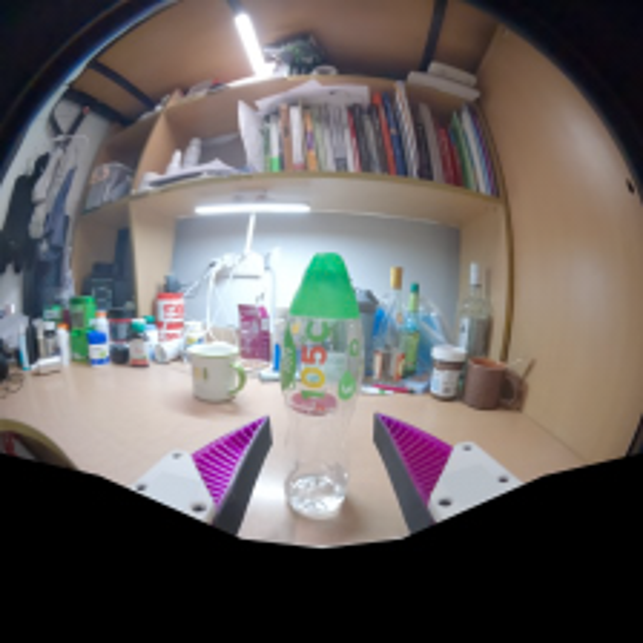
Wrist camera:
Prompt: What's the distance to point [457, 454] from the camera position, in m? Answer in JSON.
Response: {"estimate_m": 0.089}

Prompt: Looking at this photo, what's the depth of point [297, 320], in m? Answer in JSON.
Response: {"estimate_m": 0.164}

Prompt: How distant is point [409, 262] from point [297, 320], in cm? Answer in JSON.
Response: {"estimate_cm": 75.8}

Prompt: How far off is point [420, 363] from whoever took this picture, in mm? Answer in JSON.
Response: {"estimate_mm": 630}

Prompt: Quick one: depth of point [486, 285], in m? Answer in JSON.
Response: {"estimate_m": 0.541}

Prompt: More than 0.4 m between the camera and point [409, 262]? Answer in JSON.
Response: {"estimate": true}

